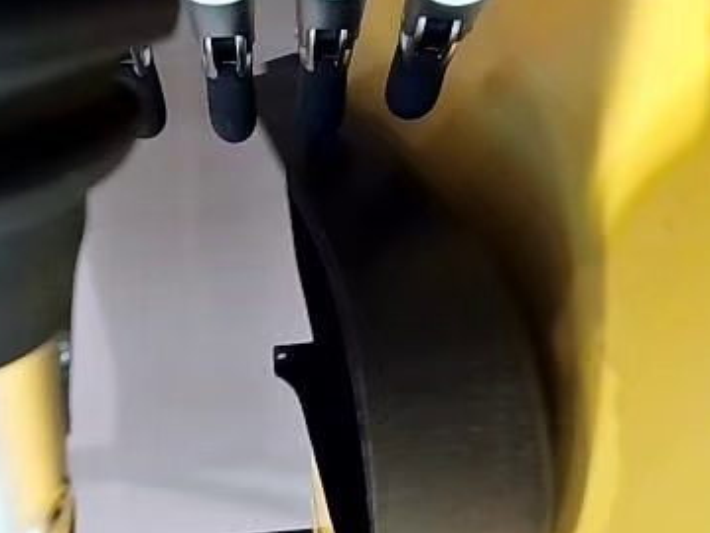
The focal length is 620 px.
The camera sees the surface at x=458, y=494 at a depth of 6.2 inches.
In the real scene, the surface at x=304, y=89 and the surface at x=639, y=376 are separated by 4.2 inches, point to point.
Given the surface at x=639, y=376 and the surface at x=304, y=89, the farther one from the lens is the surface at x=304, y=89.
